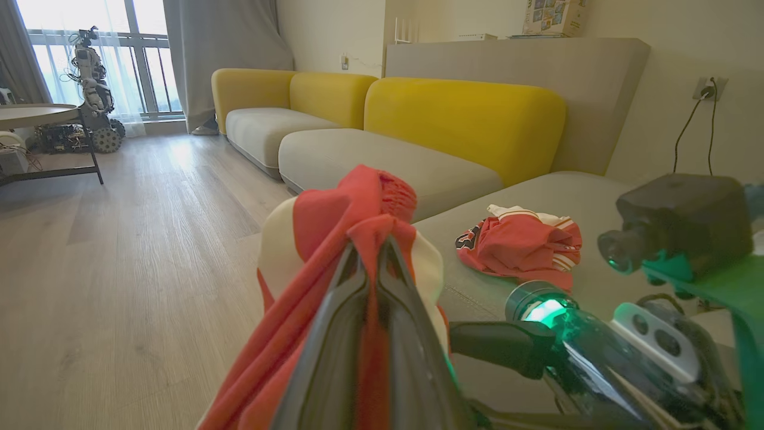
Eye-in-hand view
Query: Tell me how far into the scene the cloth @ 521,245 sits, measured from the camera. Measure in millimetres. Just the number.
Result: 465
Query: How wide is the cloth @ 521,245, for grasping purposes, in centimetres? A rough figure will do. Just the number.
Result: 12
